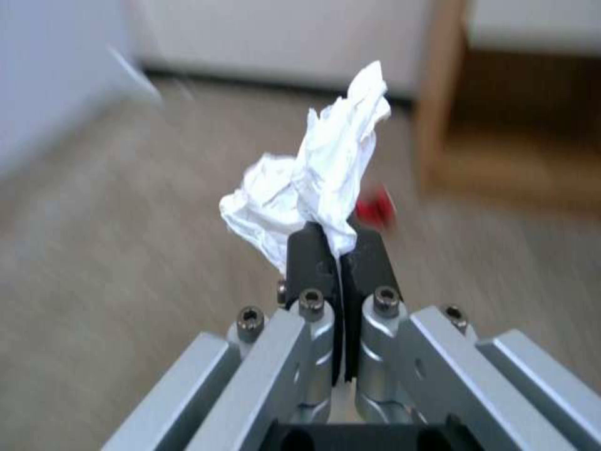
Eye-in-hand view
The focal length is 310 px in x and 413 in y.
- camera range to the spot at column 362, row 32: 89 centimeters
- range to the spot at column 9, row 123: 73 centimeters
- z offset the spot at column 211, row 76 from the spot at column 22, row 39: 35 centimeters
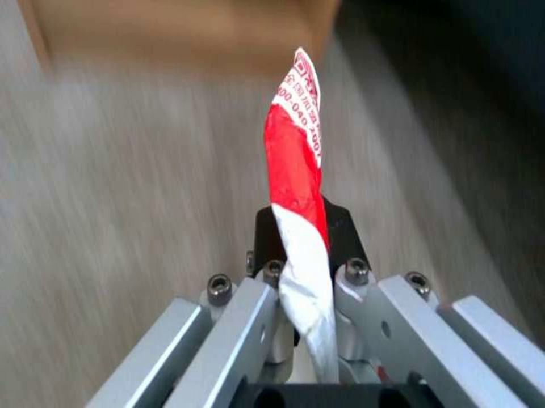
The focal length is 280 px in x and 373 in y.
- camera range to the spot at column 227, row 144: 36 centimeters
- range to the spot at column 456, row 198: 47 centimeters
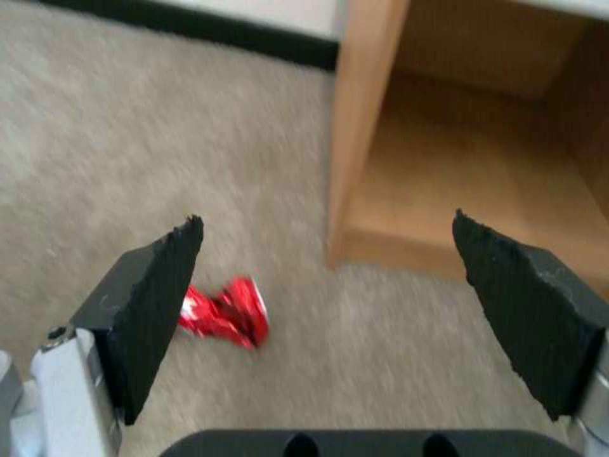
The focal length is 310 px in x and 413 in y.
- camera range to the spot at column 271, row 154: 52 centimeters
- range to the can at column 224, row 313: 34 centimeters
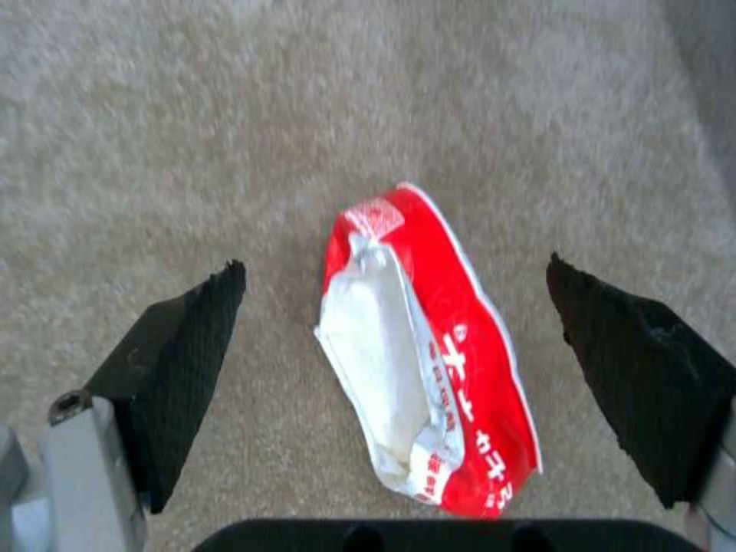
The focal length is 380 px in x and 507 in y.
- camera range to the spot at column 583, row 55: 34 centimeters
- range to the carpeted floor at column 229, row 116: 24 centimeters
